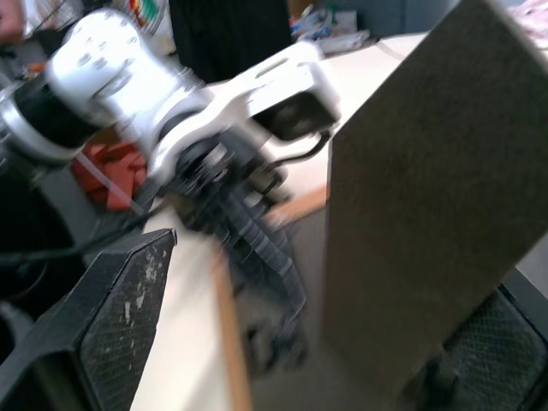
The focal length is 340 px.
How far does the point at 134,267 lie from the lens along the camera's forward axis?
73mm

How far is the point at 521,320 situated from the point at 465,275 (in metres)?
0.01

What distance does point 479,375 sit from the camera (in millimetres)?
70

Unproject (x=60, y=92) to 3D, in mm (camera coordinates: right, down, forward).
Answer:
(-156, -84, 249)

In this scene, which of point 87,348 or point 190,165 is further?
point 190,165

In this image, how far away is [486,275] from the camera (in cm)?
7.0

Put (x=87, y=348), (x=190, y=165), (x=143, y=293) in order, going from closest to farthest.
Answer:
(x=87, y=348) < (x=143, y=293) < (x=190, y=165)

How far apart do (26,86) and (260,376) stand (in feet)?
0.92

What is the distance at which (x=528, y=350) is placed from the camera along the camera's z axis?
0.199 feet

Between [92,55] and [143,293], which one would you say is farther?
[92,55]

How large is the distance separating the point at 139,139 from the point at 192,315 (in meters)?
0.13

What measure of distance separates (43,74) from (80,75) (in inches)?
1.72

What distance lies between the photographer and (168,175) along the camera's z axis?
0.19 meters

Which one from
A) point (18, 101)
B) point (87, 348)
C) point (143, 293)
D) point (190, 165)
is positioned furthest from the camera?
point (18, 101)

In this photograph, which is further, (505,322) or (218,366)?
(218,366)

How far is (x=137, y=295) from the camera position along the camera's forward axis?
74mm

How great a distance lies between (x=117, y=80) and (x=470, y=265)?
24.5 centimetres

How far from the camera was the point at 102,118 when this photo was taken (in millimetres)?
267

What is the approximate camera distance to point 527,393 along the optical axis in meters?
0.06

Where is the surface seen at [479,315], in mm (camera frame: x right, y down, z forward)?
(45, 23, 71)

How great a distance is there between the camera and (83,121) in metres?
0.27

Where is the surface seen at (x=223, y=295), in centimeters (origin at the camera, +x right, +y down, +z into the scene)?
(-3.5, 6.8, 25.2)
